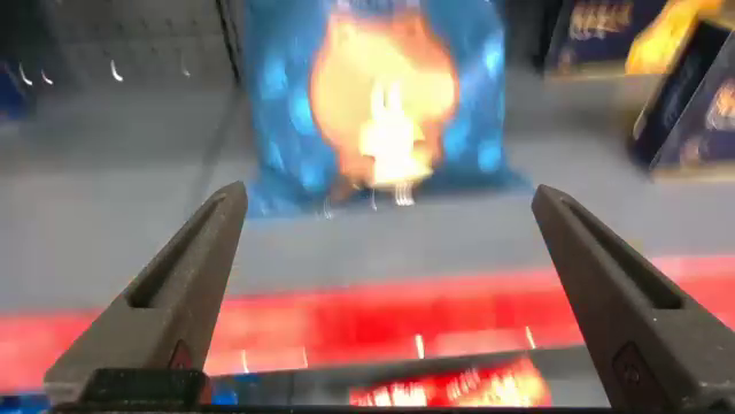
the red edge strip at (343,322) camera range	21.2 cm
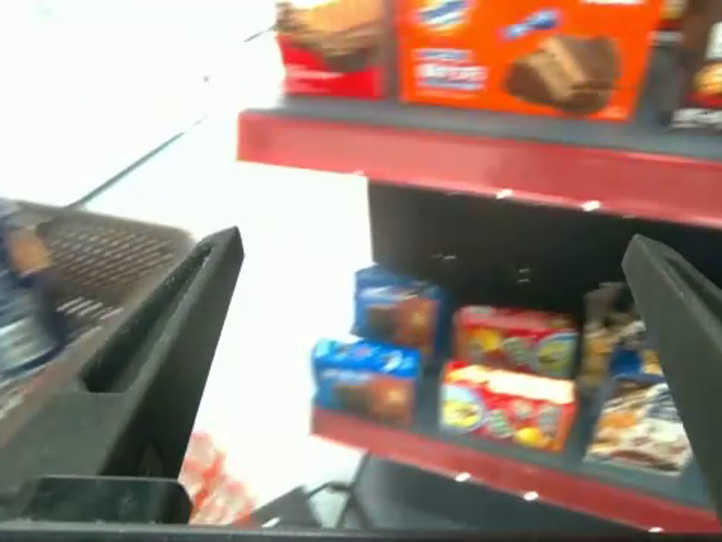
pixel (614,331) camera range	50.3 cm
